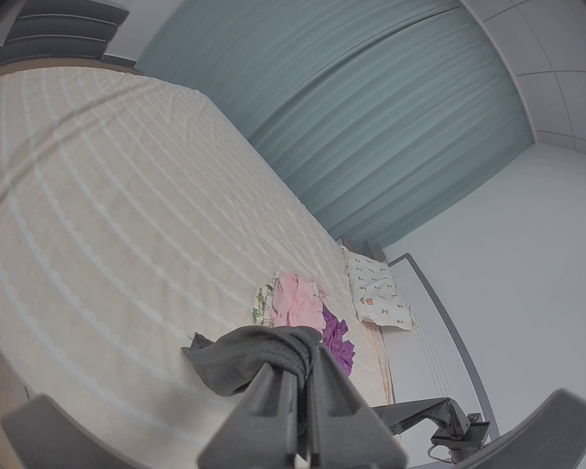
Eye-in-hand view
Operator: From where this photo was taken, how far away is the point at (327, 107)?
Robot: In this image, the depth of the point at (327, 107) is roughly 132.9 centimeters.
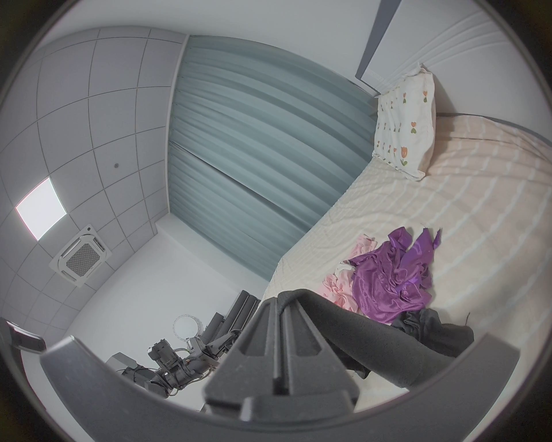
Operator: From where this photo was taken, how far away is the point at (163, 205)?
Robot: In this image, the depth of the point at (163, 205) is roughly 275.6 centimeters.
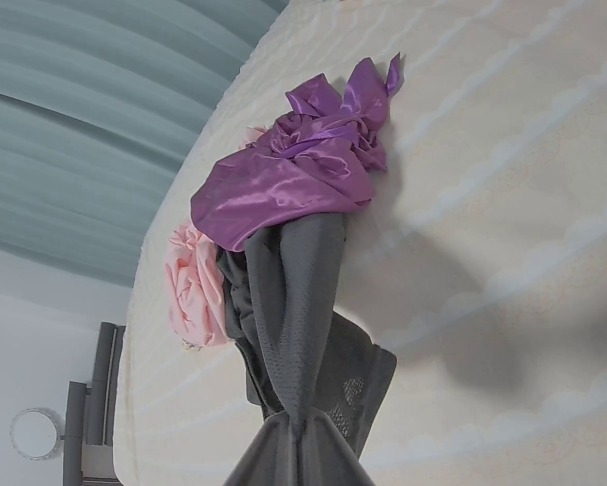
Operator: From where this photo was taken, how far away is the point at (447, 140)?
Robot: In this image, the depth of the point at (447, 140) is roughly 20.1 centimeters.
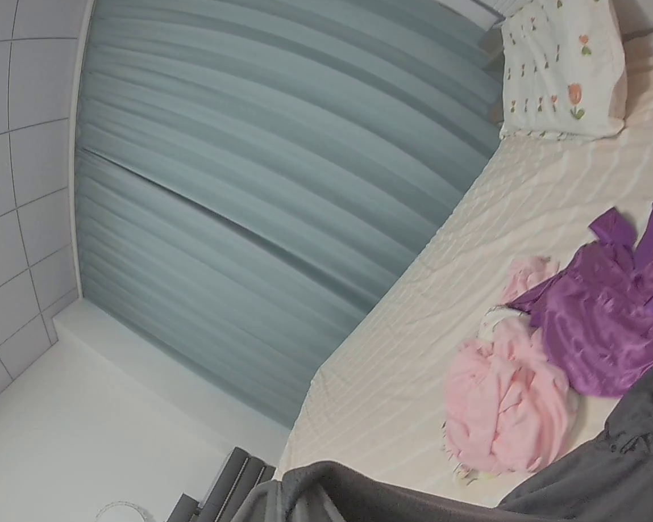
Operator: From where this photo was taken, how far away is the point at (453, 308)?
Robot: In this image, the depth of the point at (453, 308) is roughly 75.3 centimeters.
